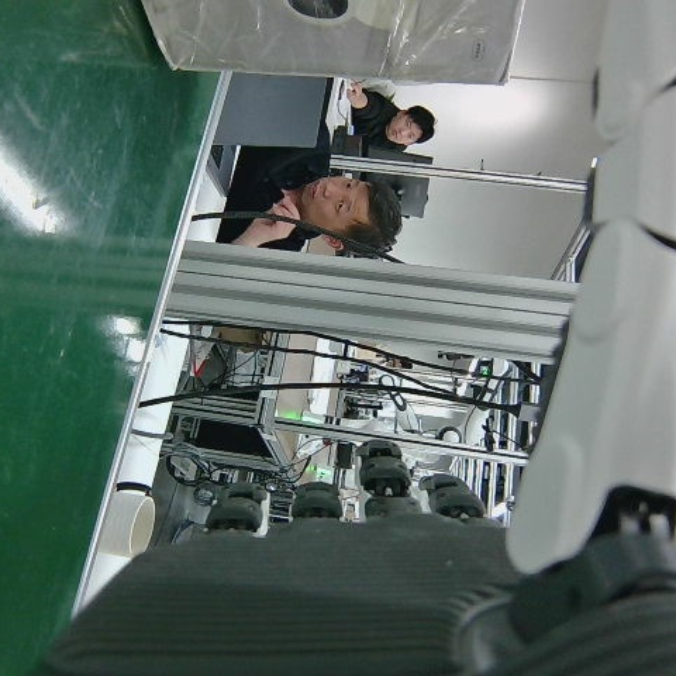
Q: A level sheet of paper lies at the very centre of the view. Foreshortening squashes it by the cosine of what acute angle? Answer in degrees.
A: 86 degrees
